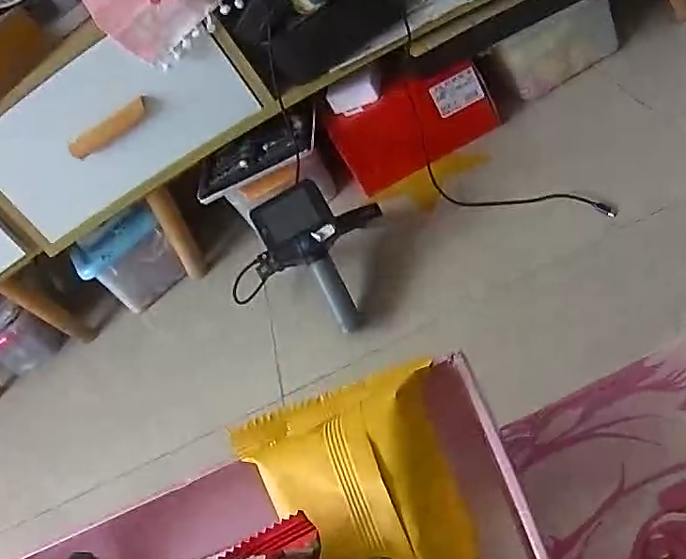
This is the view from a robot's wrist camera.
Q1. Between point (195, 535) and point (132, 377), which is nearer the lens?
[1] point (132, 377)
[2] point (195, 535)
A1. [2]

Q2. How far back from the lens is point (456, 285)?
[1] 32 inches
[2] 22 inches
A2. [1]

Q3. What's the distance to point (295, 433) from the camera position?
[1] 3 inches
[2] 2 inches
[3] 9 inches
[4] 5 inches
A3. [3]

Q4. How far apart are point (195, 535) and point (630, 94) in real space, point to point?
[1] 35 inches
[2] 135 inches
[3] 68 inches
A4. [1]

